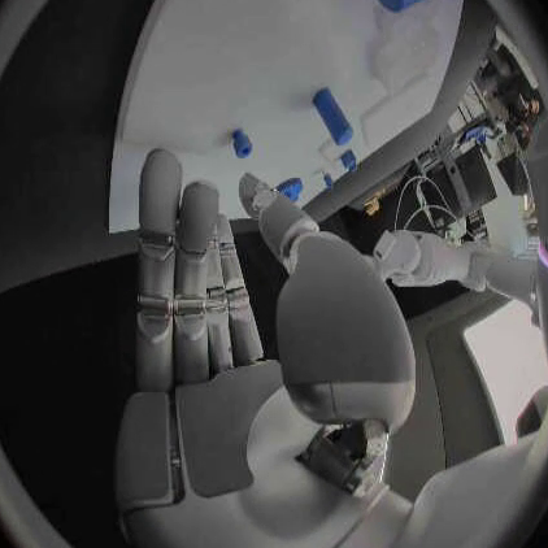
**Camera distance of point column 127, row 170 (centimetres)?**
8.9

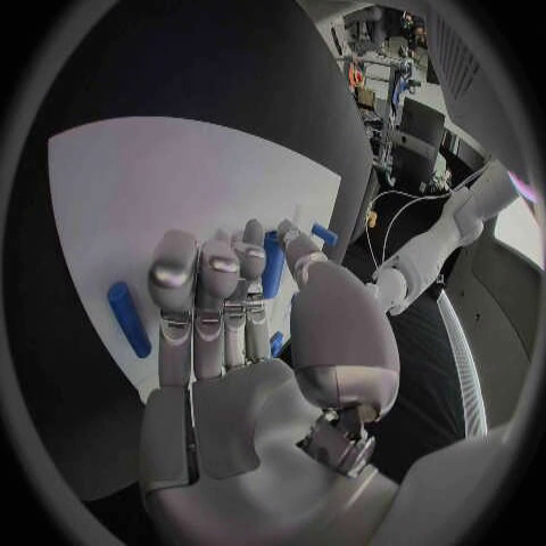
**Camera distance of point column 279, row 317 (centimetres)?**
30.1

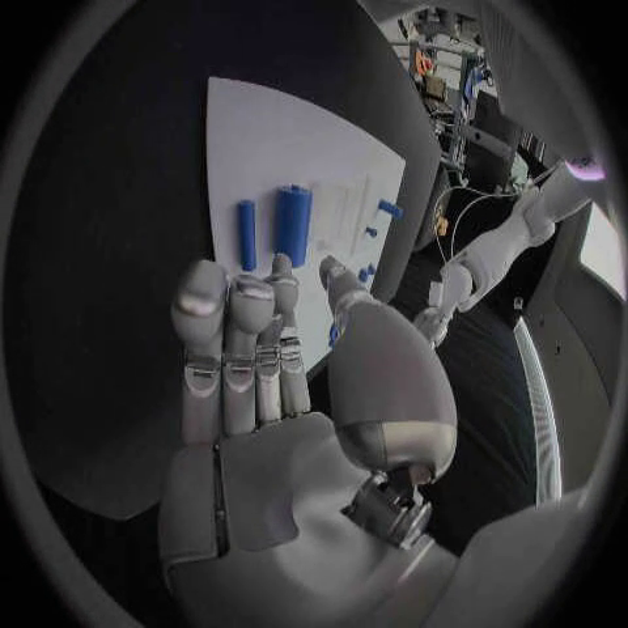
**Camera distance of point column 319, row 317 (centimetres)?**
31.7

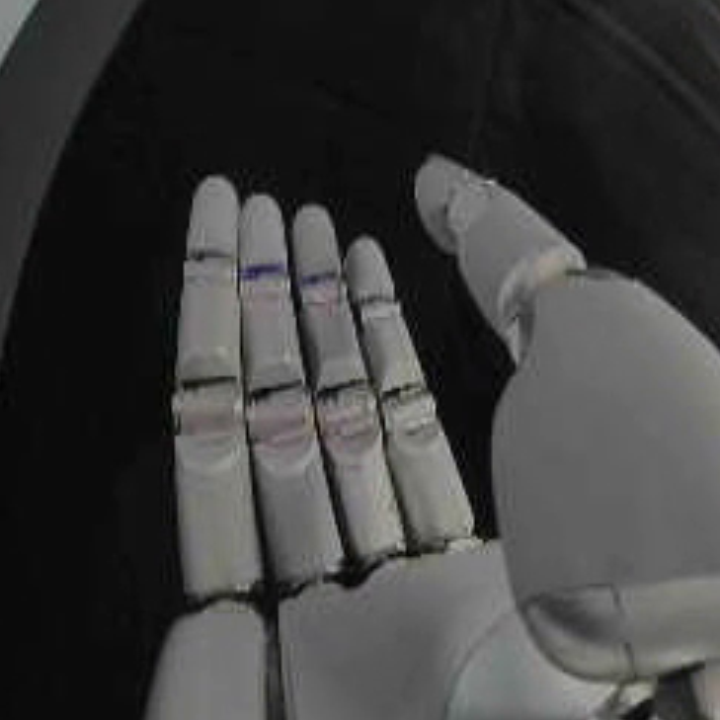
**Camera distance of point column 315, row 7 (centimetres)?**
20.2

